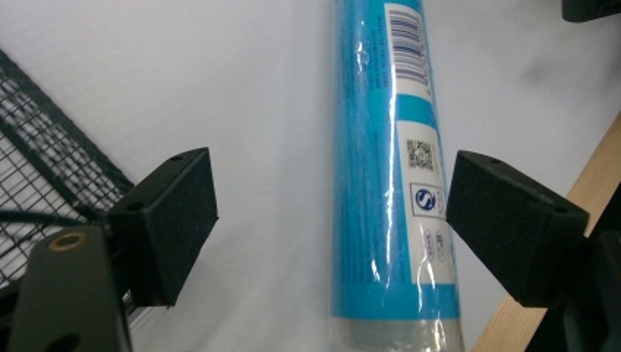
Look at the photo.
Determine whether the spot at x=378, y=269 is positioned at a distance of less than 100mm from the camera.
no
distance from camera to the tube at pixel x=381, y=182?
14.7cm
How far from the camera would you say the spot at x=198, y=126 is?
21.5cm
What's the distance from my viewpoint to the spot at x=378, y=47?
17.0cm
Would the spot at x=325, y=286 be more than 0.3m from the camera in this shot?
no
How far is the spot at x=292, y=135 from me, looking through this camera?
21.3cm
